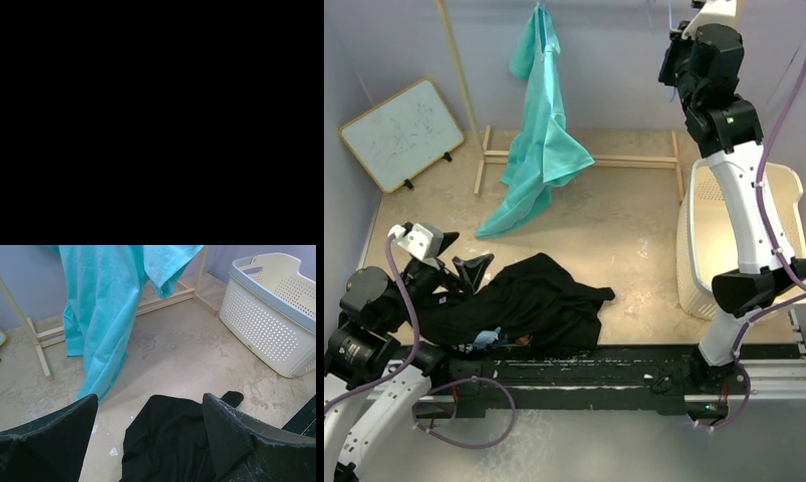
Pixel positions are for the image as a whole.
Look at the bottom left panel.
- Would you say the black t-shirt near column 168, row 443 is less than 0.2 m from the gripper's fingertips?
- No
